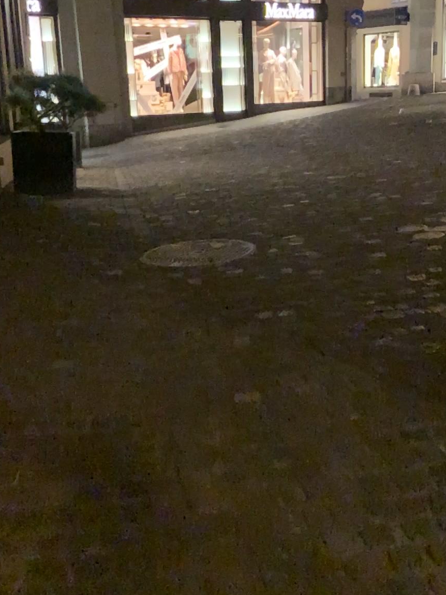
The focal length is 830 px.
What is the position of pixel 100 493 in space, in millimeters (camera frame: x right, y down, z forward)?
(-344, 552, 2368)

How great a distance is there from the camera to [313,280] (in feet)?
13.5

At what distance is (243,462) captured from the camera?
2.51 metres

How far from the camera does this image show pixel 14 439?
2662 millimetres

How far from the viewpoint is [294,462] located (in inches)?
98.2

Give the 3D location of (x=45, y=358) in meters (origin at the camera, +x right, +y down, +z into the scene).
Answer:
(-0.70, 0.24, 3.31)

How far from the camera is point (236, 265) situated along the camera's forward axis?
178 inches

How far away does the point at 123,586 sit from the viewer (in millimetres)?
2000

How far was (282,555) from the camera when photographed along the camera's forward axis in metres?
2.10

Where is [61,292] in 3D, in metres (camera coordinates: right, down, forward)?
(-0.80, -0.03, 4.16)

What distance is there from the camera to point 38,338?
11.6 feet

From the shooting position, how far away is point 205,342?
343 centimetres
